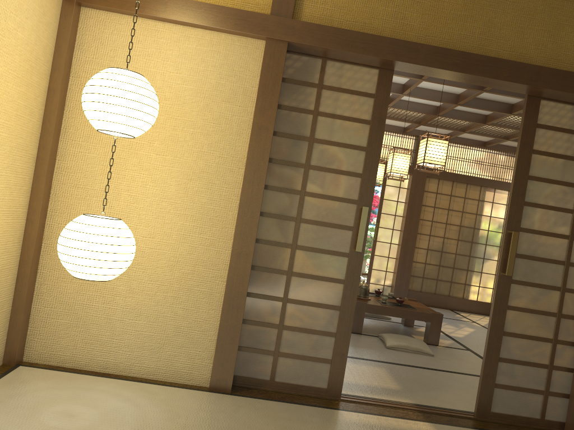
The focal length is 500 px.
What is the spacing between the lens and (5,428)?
2.22 metres

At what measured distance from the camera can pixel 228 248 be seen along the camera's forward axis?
3.15 meters

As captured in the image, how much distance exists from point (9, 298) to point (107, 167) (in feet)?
3.15

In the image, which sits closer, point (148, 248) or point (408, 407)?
point (148, 248)

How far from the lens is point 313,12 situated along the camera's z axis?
3.17 meters

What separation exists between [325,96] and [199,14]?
95 cm

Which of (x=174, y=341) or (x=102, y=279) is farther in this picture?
(x=174, y=341)

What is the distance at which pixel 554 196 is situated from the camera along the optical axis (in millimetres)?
3413

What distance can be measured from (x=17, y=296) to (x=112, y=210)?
2.45ft

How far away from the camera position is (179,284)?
313 centimetres

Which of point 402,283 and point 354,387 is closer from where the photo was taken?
point 354,387

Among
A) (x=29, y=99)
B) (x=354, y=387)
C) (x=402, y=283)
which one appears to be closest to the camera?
(x=29, y=99)

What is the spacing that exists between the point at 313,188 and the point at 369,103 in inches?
27.1

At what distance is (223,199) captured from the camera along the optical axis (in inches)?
124

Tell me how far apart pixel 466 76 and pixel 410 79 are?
2.93 meters

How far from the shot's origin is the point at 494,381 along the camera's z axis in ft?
11.1

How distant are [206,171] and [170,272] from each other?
679 millimetres

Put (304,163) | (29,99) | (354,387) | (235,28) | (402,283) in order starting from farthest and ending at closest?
1. (402,283)
2. (354,387)
3. (304,163)
4. (235,28)
5. (29,99)

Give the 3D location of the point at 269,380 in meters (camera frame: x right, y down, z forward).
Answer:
(-0.12, 1.10, 3.30)

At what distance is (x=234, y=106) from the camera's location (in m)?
3.14

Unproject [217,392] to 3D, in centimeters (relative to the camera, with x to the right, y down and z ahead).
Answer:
(-43, 109, 305)

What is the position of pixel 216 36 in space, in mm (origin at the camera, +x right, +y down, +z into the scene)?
(-447, -1127, 3137)

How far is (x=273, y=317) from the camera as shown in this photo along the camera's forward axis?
3.30 m
